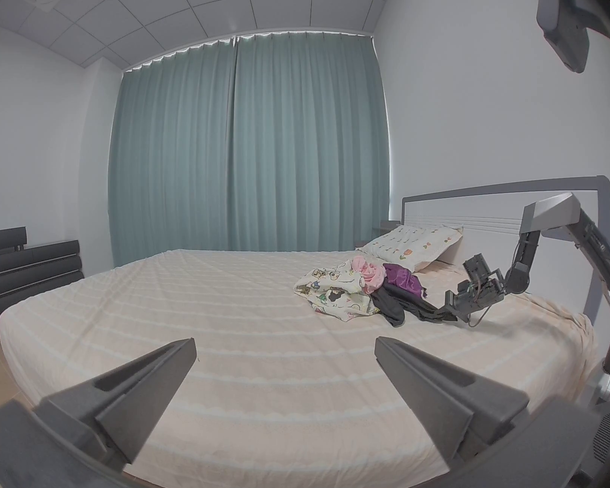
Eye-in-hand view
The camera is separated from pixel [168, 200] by 1.80 metres.
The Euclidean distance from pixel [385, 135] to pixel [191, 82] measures 2.23 metres.
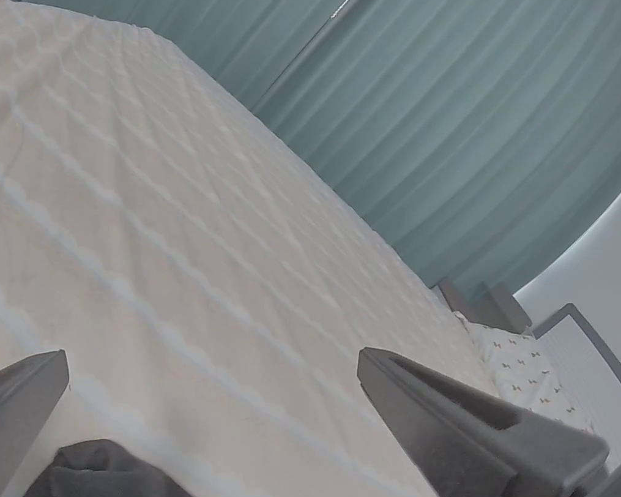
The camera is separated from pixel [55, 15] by 0.36 metres.
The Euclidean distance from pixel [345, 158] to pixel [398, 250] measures 0.54 metres.
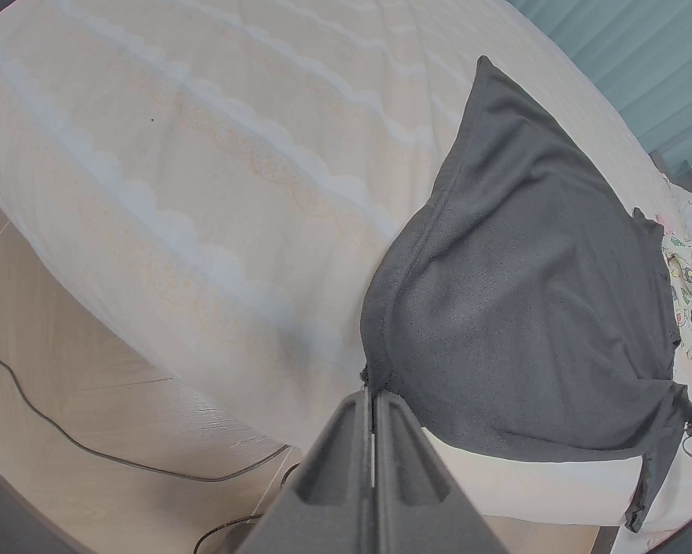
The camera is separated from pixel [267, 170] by 0.14 metres.
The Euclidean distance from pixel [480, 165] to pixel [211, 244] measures 0.20 metres.
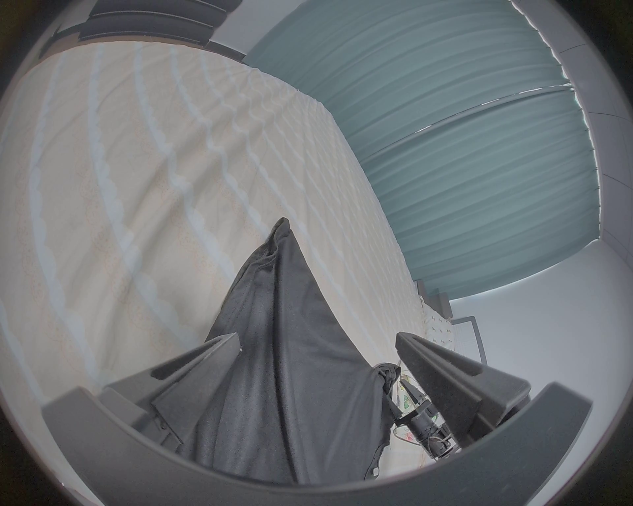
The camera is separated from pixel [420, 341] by 0.07 metres.
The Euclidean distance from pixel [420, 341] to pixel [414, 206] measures 1.51 metres.
